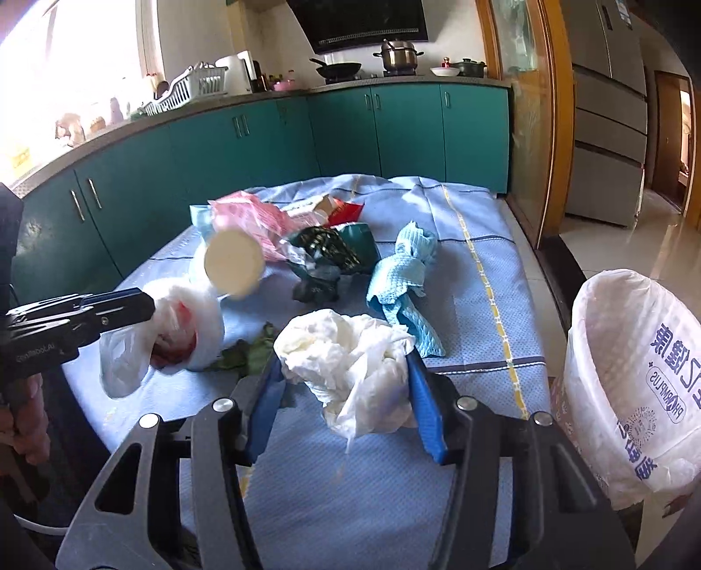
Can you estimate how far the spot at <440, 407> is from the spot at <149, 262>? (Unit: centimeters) 48.2
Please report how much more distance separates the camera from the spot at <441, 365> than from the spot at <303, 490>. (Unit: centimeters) 5.4
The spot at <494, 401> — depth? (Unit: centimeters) 13.8
